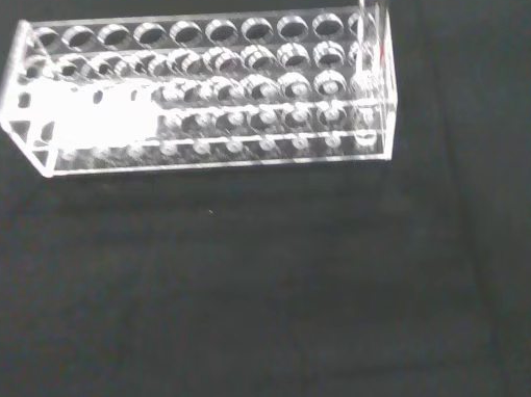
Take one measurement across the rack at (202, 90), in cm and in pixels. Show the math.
Physical size ≈ 25.5 cm
Opposite edges: (1, 85), (393, 63)
Apparent size = √((393 - 1)² + (85 - 63)²) = 393 px
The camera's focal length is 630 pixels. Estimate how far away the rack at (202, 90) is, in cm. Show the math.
Depth = focal length × physical size / apparent size = 630 × 25.5 / 393 = 40.9 cm
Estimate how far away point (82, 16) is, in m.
0.532
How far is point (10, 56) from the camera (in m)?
0.512
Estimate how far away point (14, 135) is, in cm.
41.7
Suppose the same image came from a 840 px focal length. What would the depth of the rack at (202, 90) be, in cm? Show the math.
Depth = focal length × physical size / apparent size = 840 × 25.5 / 393 = 54.5 cm
